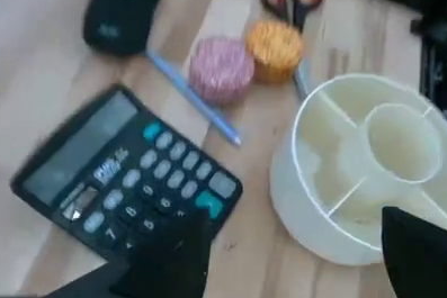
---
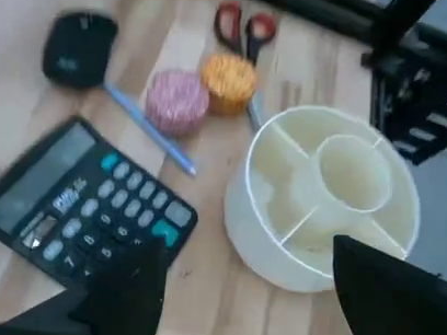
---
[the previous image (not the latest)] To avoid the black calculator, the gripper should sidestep right.
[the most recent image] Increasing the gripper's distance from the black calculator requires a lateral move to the right.
